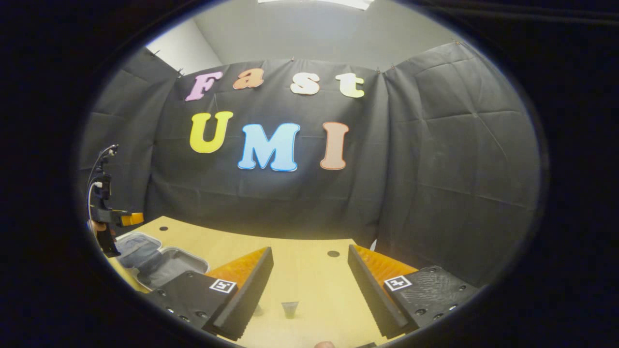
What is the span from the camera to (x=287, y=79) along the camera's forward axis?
0.82 meters

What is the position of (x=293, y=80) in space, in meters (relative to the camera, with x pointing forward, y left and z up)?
(0.821, 0.115, 0.732)

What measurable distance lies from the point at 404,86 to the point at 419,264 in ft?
4.02

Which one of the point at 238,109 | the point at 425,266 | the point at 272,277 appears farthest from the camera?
the point at 238,109

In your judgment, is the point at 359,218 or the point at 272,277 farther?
the point at 359,218

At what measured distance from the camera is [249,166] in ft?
2.66

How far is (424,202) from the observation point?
60.4cm

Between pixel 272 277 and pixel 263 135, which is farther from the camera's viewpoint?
pixel 263 135

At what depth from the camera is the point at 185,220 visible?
0.75 m

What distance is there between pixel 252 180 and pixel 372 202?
710mm

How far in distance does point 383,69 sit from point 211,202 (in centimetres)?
174.1

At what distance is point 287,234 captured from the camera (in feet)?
2.73

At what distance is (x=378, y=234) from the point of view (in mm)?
835

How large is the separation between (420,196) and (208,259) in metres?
1.01

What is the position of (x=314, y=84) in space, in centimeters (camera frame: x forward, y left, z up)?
(83.4, -2.2, 69.2)

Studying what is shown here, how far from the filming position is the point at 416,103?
2.157ft

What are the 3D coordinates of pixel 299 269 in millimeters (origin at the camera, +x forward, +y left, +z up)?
(480, 44, -388)

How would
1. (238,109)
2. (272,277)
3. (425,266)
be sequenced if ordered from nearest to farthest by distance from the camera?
(272,277)
(425,266)
(238,109)

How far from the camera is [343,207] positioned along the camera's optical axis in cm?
85.6

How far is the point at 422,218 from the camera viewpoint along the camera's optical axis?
59.4cm

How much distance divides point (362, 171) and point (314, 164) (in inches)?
11.16

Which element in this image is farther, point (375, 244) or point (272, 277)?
point (375, 244)

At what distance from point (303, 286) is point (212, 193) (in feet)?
2.50
